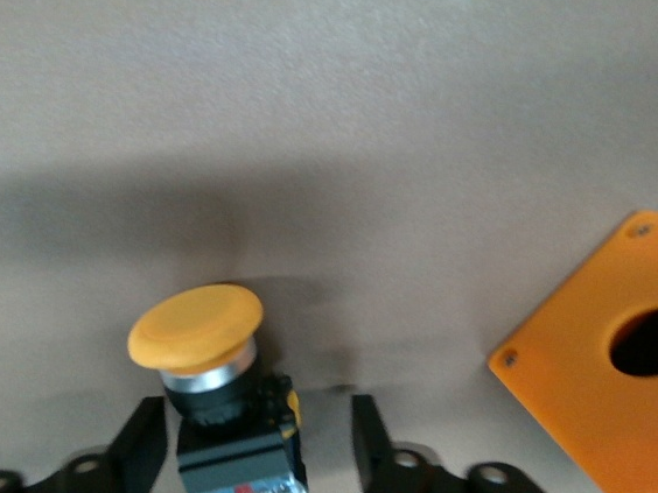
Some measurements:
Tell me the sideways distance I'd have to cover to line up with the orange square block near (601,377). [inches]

right 3.5 in

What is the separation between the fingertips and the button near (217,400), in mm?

46 mm

